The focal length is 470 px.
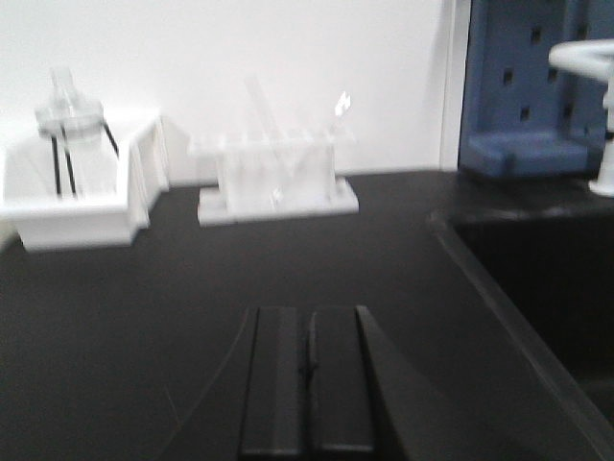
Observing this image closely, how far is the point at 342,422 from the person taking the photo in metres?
0.08

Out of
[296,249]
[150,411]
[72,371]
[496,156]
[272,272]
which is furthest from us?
[496,156]

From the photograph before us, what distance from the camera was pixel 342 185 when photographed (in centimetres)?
70.3

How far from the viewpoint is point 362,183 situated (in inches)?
29.69

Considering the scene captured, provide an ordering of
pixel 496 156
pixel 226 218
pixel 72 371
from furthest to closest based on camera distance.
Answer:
1. pixel 496 156
2. pixel 226 218
3. pixel 72 371

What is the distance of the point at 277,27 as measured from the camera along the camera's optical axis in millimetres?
707

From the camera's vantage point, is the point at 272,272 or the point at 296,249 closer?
the point at 272,272

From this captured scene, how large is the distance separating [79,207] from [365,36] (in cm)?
46.9

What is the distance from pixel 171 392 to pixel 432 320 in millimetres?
227

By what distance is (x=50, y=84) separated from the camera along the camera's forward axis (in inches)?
28.21

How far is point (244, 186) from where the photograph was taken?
0.66 m

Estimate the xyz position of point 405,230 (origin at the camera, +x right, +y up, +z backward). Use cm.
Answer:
(12.3, -2.0, -59.7)

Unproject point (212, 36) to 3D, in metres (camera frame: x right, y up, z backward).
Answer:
(-0.139, 0.261, -0.704)

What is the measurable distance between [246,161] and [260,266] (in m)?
0.18

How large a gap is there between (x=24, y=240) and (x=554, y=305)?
70.3 centimetres

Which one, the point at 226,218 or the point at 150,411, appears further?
the point at 226,218

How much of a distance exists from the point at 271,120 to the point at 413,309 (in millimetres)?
432

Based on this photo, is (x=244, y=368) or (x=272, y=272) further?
(x=272, y=272)

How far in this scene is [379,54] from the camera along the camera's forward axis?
2.415 feet

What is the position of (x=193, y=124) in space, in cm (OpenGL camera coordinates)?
(-18.1, 14.2, -75.9)

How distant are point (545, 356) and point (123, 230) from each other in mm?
475

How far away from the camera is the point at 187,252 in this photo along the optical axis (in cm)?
56.6

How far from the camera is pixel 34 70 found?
70.6 cm
